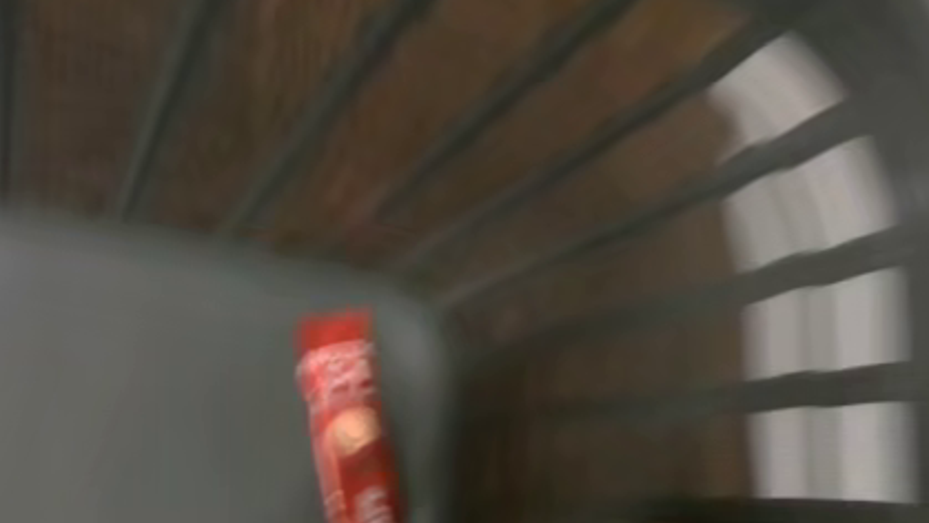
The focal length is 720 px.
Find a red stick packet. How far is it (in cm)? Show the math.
Position in the image: (358, 521)
Edges: (323, 504), (398, 490)
Span in pixels = √((398 - 323)² + (504 - 490)²) = 76 px
Real span ≈ 3.1 cm
Depth = focal length × real span / span in pixels = 720 × 3.1 / 76 = 29.4 cm
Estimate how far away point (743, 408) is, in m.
0.24
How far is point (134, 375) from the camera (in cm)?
26.2
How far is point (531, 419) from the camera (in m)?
0.30
